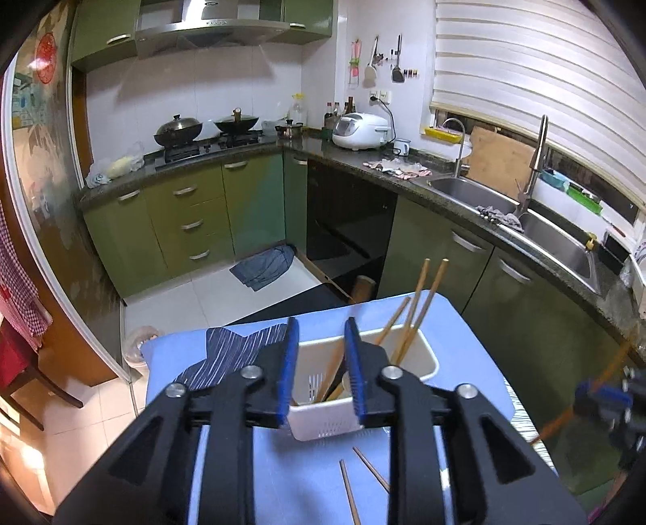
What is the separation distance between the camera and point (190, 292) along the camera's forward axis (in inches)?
57.68

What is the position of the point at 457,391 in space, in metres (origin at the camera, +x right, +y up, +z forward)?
(0.044, -0.041, 0.064)

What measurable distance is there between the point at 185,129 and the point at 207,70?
0.615m

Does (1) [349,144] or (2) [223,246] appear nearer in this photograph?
(1) [349,144]

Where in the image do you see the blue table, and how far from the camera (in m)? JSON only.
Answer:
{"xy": [464, 335], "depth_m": 0.405}

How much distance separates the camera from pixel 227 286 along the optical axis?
1538 millimetres

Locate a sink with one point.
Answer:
[557, 250]

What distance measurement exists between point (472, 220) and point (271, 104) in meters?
1.770

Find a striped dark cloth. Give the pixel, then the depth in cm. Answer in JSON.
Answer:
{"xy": [234, 343], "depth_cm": 38.8}

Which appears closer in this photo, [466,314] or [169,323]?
[466,314]

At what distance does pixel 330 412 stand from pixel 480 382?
0.305 metres

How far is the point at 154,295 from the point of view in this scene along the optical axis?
1415 mm

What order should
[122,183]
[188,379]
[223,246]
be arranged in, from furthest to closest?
1. [223,246]
2. [122,183]
3. [188,379]

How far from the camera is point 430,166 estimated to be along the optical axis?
42.23 inches

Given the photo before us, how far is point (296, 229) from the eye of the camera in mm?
1658

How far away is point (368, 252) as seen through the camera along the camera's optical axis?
3.694 ft

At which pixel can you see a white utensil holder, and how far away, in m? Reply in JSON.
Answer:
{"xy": [416, 349], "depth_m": 0.228}

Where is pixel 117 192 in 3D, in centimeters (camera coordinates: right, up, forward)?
(-107.0, 38.2, 94.0)

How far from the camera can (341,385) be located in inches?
8.64

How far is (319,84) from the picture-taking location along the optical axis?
5.055ft

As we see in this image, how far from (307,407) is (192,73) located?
1985 millimetres
